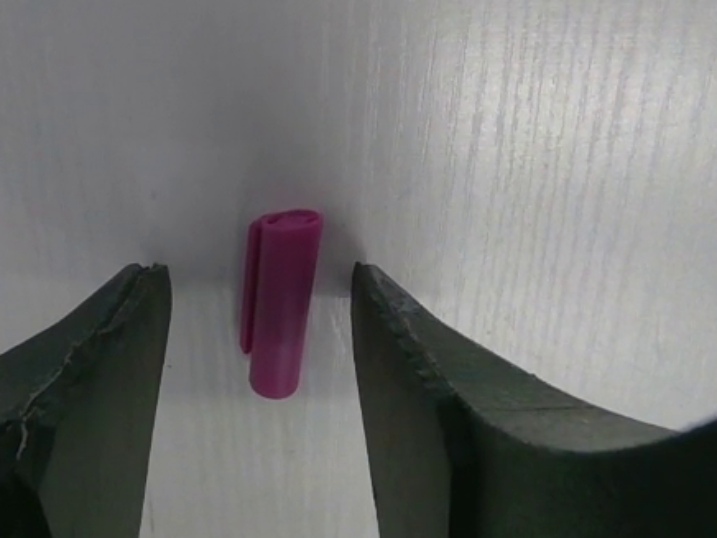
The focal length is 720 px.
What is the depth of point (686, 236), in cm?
14.7
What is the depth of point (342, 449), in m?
0.171
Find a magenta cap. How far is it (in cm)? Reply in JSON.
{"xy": [286, 232], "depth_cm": 14.7}
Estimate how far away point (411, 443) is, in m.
0.085
